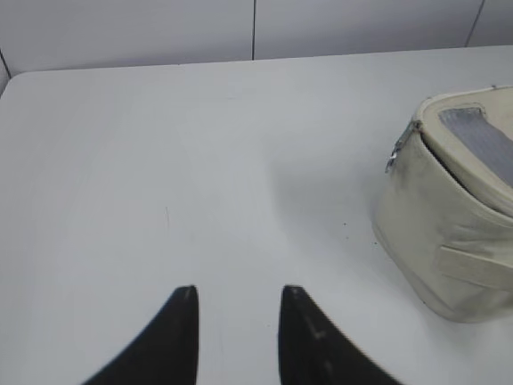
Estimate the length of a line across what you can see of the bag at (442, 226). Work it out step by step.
Actual size: about 19.4 cm
Edges: (442, 94), (442, 316)
Size in the image = 316 - 94 = 222 px
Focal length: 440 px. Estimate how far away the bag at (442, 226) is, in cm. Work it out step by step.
Distance from the camera = focal length * actual size / size in the image = 440 * 19.4 / 222 = 38.5 cm
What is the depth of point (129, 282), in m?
0.421
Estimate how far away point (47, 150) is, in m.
0.558
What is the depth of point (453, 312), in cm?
38.2
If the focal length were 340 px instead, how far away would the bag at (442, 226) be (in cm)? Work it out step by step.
Distance from the camera = focal length * actual size / size in the image = 340 * 19.4 / 222 = 29.7 cm
